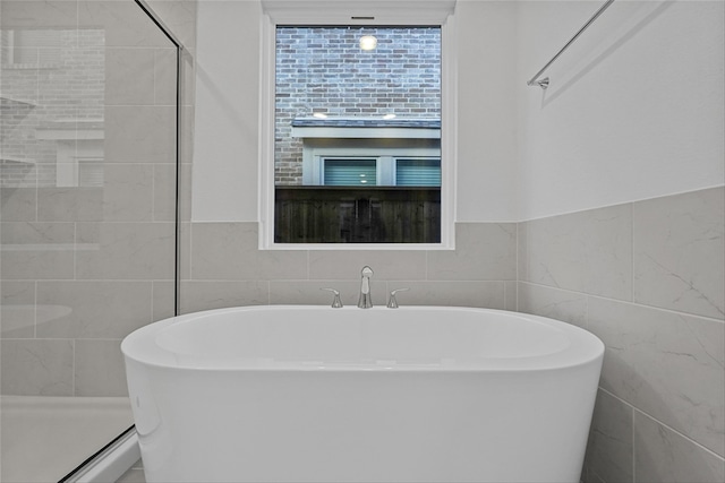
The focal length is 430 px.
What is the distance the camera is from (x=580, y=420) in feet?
3.21

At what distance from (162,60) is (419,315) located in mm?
1588

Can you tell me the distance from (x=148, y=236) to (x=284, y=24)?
1240mm

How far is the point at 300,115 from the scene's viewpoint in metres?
2.21

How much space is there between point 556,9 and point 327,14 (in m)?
1.07

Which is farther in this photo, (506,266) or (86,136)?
(506,266)

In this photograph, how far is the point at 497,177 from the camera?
2029mm

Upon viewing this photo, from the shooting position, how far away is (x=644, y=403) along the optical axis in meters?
1.12

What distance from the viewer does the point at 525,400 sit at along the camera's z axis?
3.04 ft

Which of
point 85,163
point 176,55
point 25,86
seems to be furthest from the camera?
point 176,55

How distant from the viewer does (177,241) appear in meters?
2.00

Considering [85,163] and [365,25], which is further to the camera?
[365,25]

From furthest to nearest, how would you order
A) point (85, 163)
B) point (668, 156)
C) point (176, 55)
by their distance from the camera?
point (176, 55) → point (85, 163) → point (668, 156)

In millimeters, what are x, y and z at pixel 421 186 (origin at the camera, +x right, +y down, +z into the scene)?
(302, -282, 2195)

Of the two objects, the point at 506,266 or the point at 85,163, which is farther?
the point at 506,266

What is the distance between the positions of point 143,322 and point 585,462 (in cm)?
181

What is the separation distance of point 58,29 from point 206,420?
139cm

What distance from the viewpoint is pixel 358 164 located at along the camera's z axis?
220 centimetres

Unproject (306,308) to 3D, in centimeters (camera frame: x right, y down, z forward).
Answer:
(-23, 28, 180)

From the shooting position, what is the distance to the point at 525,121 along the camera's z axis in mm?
1940

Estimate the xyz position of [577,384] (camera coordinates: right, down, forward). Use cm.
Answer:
(47, 32, 96)

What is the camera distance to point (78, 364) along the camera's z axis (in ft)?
5.29

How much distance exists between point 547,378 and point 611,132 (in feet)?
2.61
